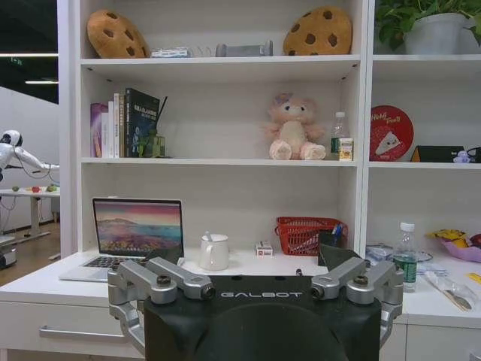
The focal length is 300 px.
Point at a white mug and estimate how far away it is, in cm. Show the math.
Location: (214, 251)
Edges: (201, 252), (228, 252)
Span in the image = 228 − 201 = 27 px
Actual span ≈ 8.4 cm
Depth = focal length × actual span ÷ span in the image = 300 × 8.4 ÷ 27 = 93.3 cm
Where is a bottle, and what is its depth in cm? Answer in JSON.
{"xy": [404, 256], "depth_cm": 75.7}
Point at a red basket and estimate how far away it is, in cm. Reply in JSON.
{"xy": [297, 232], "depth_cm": 105.5}
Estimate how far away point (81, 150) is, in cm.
105.0
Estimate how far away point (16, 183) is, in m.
4.434
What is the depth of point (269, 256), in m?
1.064
